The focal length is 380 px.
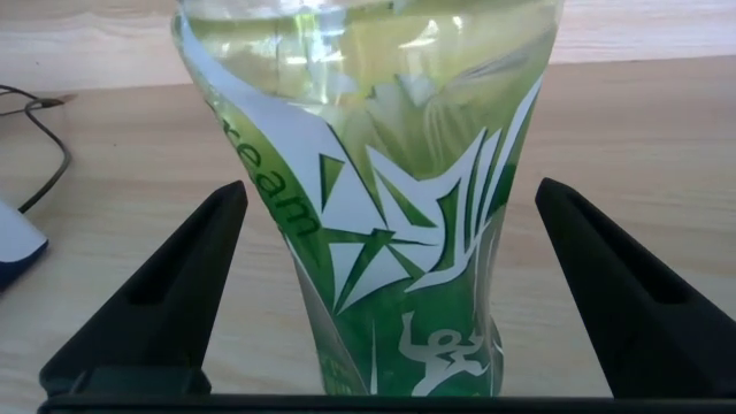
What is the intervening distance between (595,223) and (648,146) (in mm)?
211

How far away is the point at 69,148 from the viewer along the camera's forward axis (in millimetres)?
373

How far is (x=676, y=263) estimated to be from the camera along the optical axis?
0.188 m

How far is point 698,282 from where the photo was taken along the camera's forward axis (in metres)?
0.179

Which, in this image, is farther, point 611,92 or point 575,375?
point 611,92

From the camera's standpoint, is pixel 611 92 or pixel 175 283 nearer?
pixel 175 283

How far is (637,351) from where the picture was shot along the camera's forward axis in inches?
3.01

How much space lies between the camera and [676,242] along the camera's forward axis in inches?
7.77

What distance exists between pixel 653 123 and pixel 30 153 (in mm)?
557

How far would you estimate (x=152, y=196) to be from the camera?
0.292 m

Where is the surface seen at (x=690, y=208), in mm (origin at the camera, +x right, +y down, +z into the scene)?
(181, 0, 212)

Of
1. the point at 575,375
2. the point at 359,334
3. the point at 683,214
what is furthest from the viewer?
the point at 683,214

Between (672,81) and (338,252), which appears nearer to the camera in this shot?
(338,252)

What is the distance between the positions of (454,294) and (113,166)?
1.171ft

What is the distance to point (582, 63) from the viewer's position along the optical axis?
381mm

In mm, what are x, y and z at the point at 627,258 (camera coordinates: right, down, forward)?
(59, 11, 87)

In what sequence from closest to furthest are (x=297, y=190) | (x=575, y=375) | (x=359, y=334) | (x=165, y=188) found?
(x=297, y=190), (x=359, y=334), (x=575, y=375), (x=165, y=188)

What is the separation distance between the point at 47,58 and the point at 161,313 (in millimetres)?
636

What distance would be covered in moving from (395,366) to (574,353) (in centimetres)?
9.1

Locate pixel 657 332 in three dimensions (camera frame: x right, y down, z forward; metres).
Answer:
(0.054, 0.023, 0.071)

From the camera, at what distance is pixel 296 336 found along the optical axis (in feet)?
0.563

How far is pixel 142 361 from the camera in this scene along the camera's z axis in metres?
0.064
